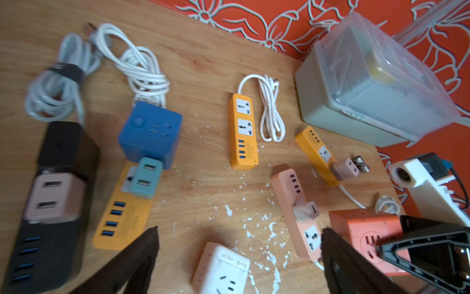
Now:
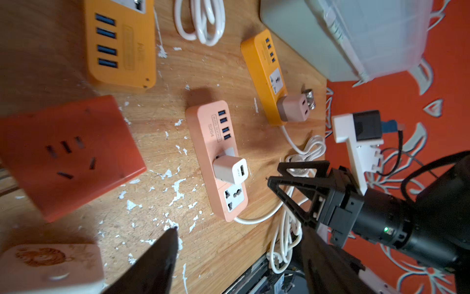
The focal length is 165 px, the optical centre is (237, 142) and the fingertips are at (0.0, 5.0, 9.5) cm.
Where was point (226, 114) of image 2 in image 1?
[295, 177]
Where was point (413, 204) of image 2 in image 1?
out of view
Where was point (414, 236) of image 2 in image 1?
out of view
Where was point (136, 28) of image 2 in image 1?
[250, 141]
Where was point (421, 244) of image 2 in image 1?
out of view
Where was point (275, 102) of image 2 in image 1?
[327, 167]
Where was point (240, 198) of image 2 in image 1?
[318, 241]
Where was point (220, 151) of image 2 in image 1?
[295, 200]
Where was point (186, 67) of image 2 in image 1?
[267, 154]
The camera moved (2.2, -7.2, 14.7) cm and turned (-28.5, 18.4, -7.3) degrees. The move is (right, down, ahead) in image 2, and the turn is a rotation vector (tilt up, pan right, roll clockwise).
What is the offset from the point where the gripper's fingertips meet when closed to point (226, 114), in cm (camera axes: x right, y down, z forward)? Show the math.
Same point in image 1: (295, 177)
Lens distortion: small, but non-square pixels can throw off triangulation
Depth by eye ≈ 22.5 cm
Right of the camera ≈ -1.5 cm
Down from the camera ≈ -3.6 cm
From the fingertips = (right, down, depth) − fingertips = (-1.5, -3.6, 22.5) − (0.0, 5.0, 9.5) = (-1.5, -8.6, 13.0) cm
Would the fingertips close on that exact spot? no
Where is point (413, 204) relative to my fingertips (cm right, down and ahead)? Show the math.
Same point in image 1: out of view, so can't triangulate
Depth by eye ≈ 20.2 cm
Right of the camera ≈ 21.7 cm
Down from the camera ≈ 7.2 cm
From the fingertips = (right, down, depth) − fingertips = (21.7, 7.2, 20.2) − (0.0, 5.0, 9.5) = (21.7, 2.2, 10.7) cm
Would the fingertips close on that exact spot? no
